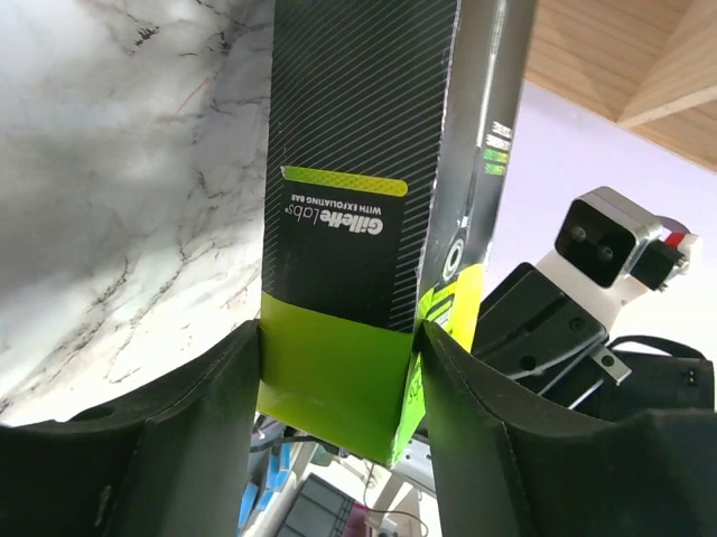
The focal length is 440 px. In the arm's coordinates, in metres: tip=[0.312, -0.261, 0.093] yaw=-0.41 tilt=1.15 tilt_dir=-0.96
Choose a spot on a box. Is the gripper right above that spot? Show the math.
Box: at (397, 94)
Going straight down, the gripper lands at: (155, 228)
Offset right in the picture ≈ 0.057 m
Offset up in the picture ≈ 0.050 m
Picture right, in the arm's axes = (cos(yaw), sin(yaw)) = (cos(-0.41), sin(-0.41)) = (0.917, -0.399)
Picture up, in the arm's axes = (-sin(yaw), cos(yaw)) = (0.399, 0.917)
Move = offset right · picture right + offset up · picture up = 0.057 · (0.917, -0.399) + 0.050 · (0.399, 0.917) = (0.072, 0.023) m
New position = tip + move = (0.312, -0.261) + (0.072, 0.023) = (0.384, -0.238) m
Distance to move = √(0.072² + 0.023²) = 0.076 m
Lined up (within 0.02 m)? 0.076 ≥ 0.02, so no
